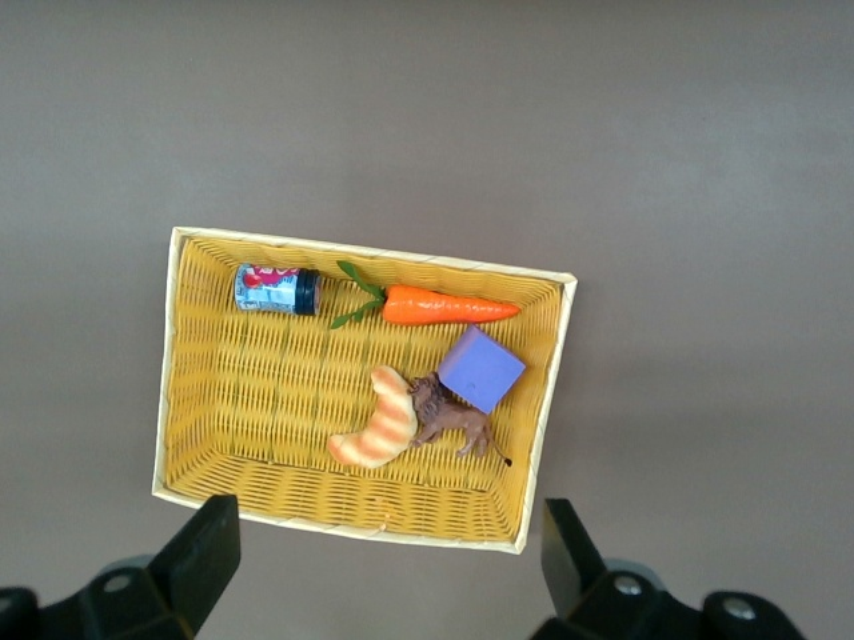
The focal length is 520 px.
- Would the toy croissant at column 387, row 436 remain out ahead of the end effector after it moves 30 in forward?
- no
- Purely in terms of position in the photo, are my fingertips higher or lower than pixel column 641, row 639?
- In the photo, the fingertips appear higher than pixel column 641, row 639.
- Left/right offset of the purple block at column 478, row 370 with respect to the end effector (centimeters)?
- Roughly 6.1 cm right.
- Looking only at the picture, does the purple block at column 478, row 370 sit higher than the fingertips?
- Yes.
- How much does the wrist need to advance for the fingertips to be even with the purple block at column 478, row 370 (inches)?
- 13.3 in forward.
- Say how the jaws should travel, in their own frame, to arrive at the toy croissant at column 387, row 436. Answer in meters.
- Move 0.030 m left, 0.104 m down and 0.369 m forward.
